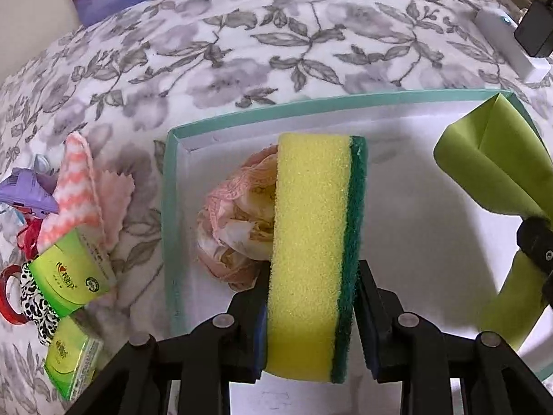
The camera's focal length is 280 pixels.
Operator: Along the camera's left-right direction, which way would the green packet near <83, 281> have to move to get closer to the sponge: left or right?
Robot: Right.
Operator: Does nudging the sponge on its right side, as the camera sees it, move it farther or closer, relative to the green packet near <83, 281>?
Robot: Closer.
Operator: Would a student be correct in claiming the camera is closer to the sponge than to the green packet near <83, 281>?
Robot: Yes.
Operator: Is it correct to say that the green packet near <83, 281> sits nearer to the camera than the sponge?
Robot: No.
